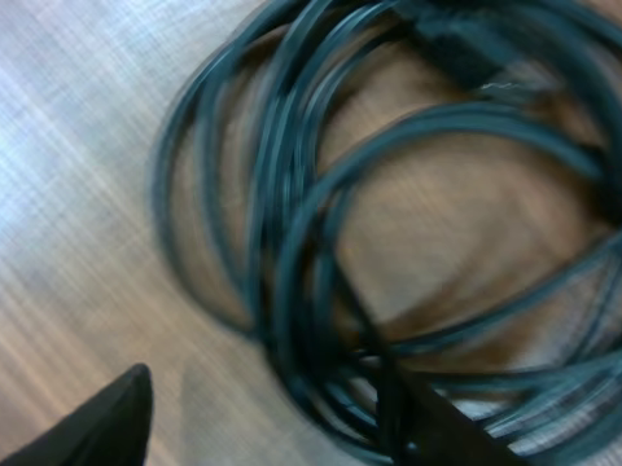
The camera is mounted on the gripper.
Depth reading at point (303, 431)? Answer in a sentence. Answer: As far as I can tell, point (303, 431) is 4.8 inches from the camera.
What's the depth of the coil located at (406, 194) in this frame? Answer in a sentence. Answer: The range from the camera to the coil located at (406, 194) is 4.4 inches.
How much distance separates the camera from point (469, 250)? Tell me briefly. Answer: The depth of point (469, 250) is 4.6 inches.
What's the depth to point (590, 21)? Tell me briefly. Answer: The camera is separated from point (590, 21) by 4.1 inches.
